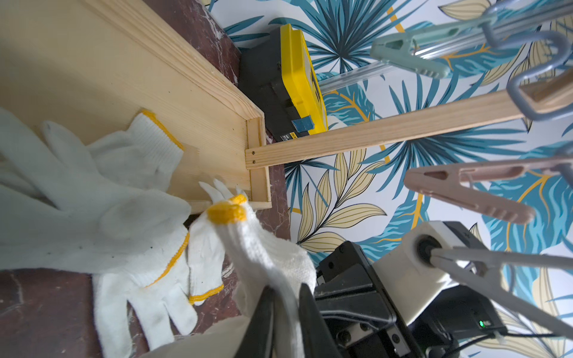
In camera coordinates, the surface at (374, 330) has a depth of 15.7 cm.
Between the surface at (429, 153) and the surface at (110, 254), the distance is 80.7 cm.
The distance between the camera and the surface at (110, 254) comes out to 19.0 cm.
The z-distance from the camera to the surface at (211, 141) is 39.2 cm.
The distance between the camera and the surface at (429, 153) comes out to 65.9 cm.
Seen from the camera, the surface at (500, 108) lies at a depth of 33.1 cm.
